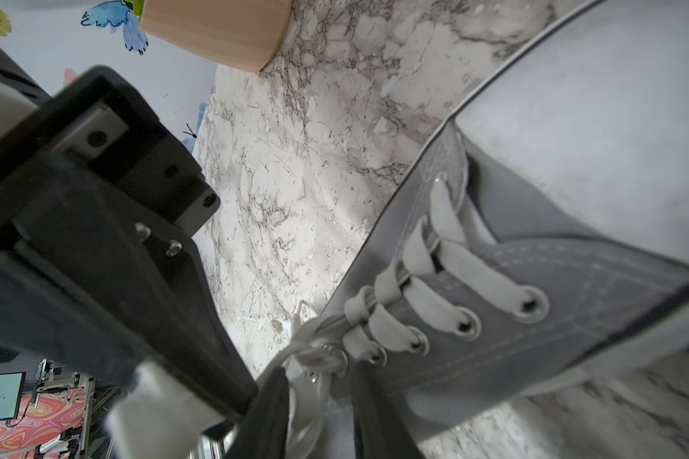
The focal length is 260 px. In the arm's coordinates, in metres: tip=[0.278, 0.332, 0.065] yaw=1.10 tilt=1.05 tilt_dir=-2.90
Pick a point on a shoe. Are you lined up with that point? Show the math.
Shoe: pixel (514, 285)
Where the gripper would land if lowered straight down: (315, 384)
Gap right in the picture ~ 0.061 m
Gap up in the picture ~ 0.031 m
Picture right, in the arm's axes = (cos(yaw), sin(yaw)) = (cos(1.10), sin(1.10)) = (0.454, 0.891)
Picture up, in the arm's axes = (-sin(yaw), cos(yaw)) = (-0.891, 0.454)
Move = gap right * picture right + gap up * picture up = 0.061 * (0.454, 0.891) + 0.031 * (-0.891, 0.454) = (0.000, 0.068) m
Target = tip + move = (0.278, 0.332) + (0.000, 0.068) = (0.278, 0.400) m
Length of the move = sqrt(0.000**2 + 0.068**2) = 0.068 m
Lined up (within 0.02 m)? 0.068 >= 0.02, so no
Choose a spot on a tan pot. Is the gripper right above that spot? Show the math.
Tan pot: pixel (234, 32)
Where the gripper would land if lowered straight down: (315, 384)
Gap right in the picture ~ -0.133 m
Gap up in the picture ~ 0.274 m
Picture right, in the arm's axes = (cos(yaw), sin(yaw)) = (cos(1.10), sin(1.10)) = (0.454, 0.891)
Picture up, in the arm's axes = (-sin(yaw), cos(yaw)) = (-0.891, 0.454)
Move = gap right * picture right + gap up * picture up = -0.133 * (0.454, 0.891) + 0.274 * (-0.891, 0.454) = (-0.305, 0.006) m
Target = tip + move = (0.278, 0.332) + (-0.305, 0.006) = (-0.027, 0.338) m
Length of the move = sqrt((-0.305)**2 + 0.006**2) = 0.305 m
Lined up (within 0.02 m)? 0.305 >= 0.02, so no
